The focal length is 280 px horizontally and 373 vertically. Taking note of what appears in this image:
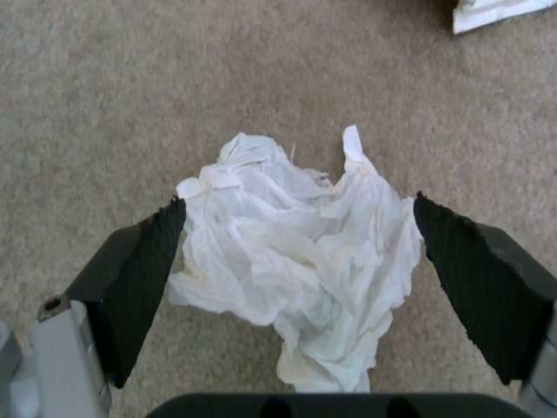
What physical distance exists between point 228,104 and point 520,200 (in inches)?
6.25

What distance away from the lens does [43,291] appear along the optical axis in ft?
0.469

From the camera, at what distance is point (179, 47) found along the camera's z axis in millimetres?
181

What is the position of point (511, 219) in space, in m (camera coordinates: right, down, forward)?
(0.114, 0.005, 0.138)

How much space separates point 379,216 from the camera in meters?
0.130

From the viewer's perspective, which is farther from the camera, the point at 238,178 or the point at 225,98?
the point at 225,98

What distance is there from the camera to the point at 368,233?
0.405ft

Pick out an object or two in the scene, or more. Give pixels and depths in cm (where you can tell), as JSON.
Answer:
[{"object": "carpet", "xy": [116, 87], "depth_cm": 17.5}, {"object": "crumpled white tissue", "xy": [295, 256]}]

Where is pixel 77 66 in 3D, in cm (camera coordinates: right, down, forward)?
(-13.2, -6.9, 18.1)

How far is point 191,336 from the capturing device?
13.4cm

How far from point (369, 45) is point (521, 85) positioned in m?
0.085

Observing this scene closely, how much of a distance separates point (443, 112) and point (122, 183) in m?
0.181

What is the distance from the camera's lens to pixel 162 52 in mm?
181

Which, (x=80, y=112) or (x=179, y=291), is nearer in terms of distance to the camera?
(x=179, y=291)

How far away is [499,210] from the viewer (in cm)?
13.9

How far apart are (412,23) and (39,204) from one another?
233mm

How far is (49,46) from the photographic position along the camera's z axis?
18.7 cm
